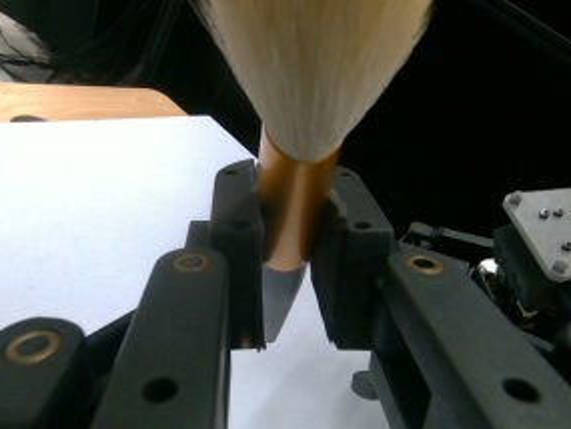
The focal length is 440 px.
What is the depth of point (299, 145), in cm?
8.5
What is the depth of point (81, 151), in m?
0.41
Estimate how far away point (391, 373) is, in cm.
8.3
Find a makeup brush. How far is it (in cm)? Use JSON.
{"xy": [315, 53], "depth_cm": 7.0}
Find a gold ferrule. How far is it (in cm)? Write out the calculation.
Position in the image: (295, 181)
Endpoints: (259, 198), (319, 210)
Size in the image = √((319 - 259)² + (210 - 198)²) = 61 px
Actual size ≈ 1.4 cm
Distance from the camera = focal length · actual size / size in the image = 440 · 1.4 / 61 = 10.1 cm
